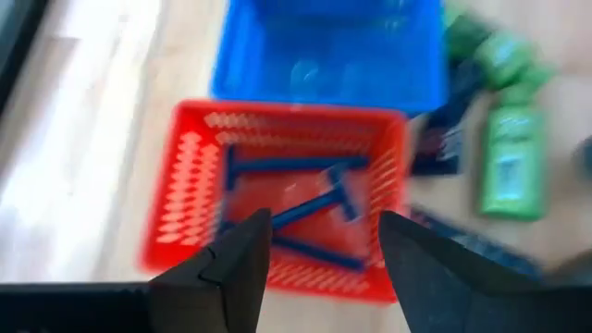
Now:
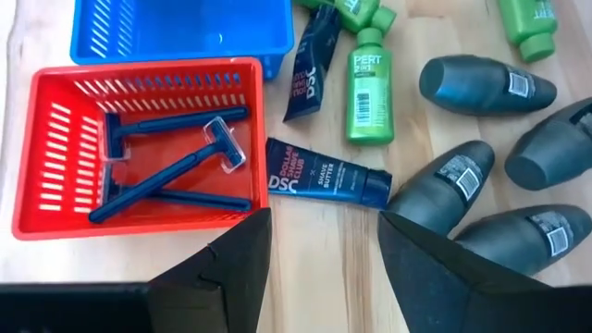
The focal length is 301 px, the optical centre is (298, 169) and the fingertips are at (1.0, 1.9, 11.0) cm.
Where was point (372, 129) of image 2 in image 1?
[516, 204]
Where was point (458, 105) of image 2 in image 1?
out of view
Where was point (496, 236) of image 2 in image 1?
out of view
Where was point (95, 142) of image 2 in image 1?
[213, 172]
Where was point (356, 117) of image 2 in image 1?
[496, 187]
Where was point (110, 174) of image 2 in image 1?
[223, 208]
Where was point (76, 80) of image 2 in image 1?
[210, 114]
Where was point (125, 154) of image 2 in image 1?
[239, 188]
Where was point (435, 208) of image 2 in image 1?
out of view
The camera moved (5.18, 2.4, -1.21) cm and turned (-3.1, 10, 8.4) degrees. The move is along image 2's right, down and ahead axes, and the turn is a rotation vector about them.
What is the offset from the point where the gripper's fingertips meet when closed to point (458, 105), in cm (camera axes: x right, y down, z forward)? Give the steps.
Match in image 1: out of view, so can't triangulate
Depth ≈ 23.0 cm
Right of the camera ≈ 12.4 cm
Down from the camera ≈ -4.9 cm
Offset = (right, down, depth) - fingertips = (12.4, -4.9, 23.0) - (1.0, 1.9, 11.0) = (11.4, -6.8, 12.0) cm
If I closed now, would that point be between the fingertips? no
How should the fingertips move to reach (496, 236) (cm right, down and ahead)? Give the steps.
Match in image 1: out of view, so can't triangulate
Depth ≈ 20.1 cm
Right of the camera ≈ 13.4 cm
Down from the camera ≈ 4.5 cm
Offset = (right, down, depth) - fingertips = (13.4, 4.5, 20.1) - (1.0, 1.9, 11.0) = (12.4, 2.6, 9.1) cm
If I closed now, would that point be between the fingertips? no
